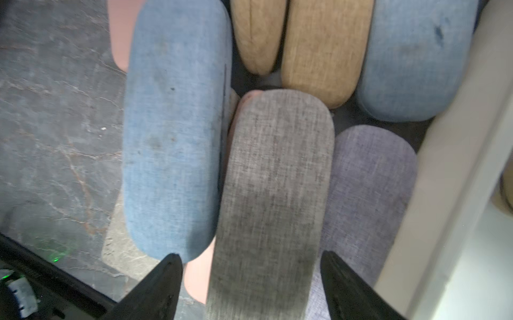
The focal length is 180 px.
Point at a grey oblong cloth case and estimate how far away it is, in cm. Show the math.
Location: (275, 192)
Edges: (222, 200), (323, 216)
Size in pixels = √((323 − 222)² + (216 − 200)²) = 102 px
True size ≈ 5.5 cm
Distance = focal length × true size / size in pixels = 180 × 5.5 / 102 = 9.7 cm
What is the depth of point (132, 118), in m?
0.107
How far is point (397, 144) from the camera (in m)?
0.122
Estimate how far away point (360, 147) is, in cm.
12.3
